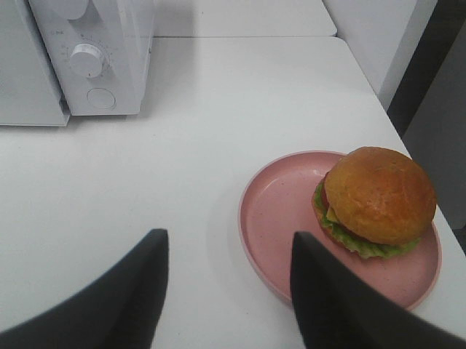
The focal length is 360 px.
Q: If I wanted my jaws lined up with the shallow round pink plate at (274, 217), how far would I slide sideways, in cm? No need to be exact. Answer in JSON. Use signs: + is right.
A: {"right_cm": 5}
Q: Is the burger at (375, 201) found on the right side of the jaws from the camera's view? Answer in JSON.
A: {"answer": true}
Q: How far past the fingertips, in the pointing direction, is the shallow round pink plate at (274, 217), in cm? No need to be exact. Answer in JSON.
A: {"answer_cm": 26}
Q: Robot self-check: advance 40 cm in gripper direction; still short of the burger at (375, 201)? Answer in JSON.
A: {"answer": false}
